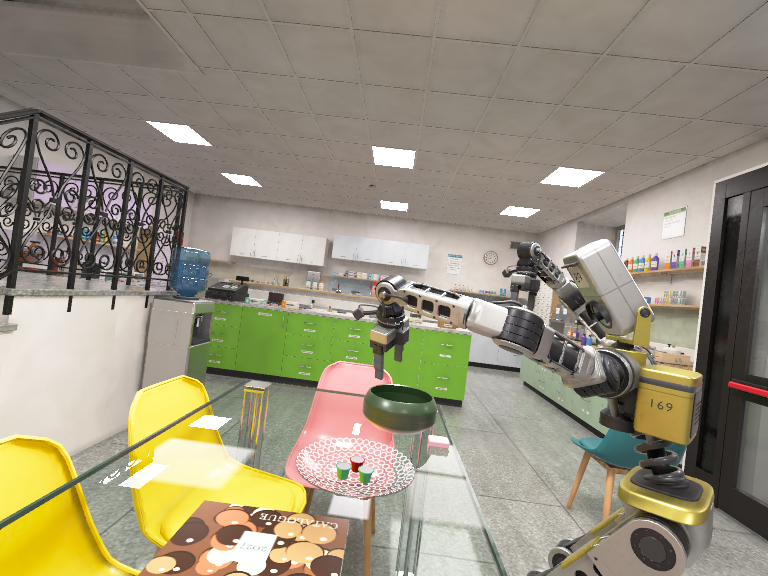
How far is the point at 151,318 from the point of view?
2.669 metres

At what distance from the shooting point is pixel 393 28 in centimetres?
227.6

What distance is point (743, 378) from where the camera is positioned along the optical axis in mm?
2456

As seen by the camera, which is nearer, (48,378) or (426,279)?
(48,378)

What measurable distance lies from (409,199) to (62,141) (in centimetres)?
497.3

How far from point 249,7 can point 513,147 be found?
8.757ft

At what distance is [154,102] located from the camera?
373.2 cm

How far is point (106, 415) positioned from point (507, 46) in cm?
359.9

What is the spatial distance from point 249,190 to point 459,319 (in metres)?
7.175

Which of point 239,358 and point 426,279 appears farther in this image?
point 426,279

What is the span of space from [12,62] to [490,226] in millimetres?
7129

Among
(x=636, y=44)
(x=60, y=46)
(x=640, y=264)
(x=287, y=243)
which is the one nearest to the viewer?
(x=636, y=44)

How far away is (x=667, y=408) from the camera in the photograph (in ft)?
2.823

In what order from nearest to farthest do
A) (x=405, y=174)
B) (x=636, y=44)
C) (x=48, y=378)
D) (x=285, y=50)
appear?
(x=48, y=378) < (x=636, y=44) < (x=285, y=50) < (x=405, y=174)

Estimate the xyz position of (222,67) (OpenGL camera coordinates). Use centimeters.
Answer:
(-132.6, 181.1, -294.3)

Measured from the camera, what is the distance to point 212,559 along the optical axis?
1.854ft

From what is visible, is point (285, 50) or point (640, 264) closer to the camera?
point (285, 50)

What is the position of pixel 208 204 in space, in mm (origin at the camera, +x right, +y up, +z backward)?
(-3874, 1843, -7911)

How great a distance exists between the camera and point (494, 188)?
5.107 metres

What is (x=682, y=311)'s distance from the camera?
3615 mm

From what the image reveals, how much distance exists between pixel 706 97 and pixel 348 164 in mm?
3632

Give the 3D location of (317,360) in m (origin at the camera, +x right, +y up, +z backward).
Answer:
(-0.777, -0.847, -4.186)

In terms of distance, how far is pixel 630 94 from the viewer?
2638mm
